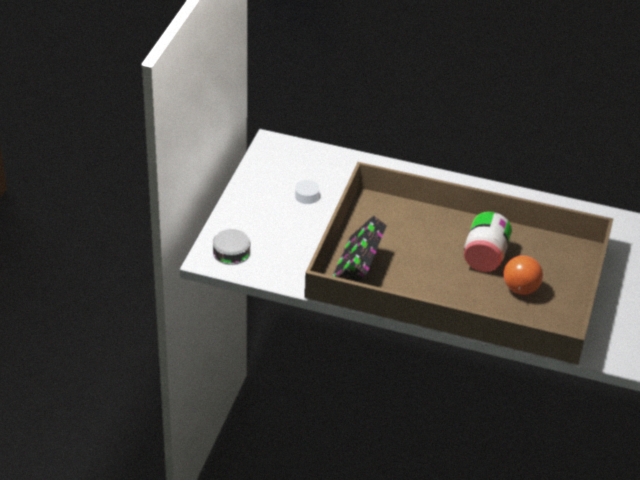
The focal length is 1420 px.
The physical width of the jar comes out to 0.09 metres.
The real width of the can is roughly 0.08 metres.
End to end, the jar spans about 0.13 metres.
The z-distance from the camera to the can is 3.13 metres.
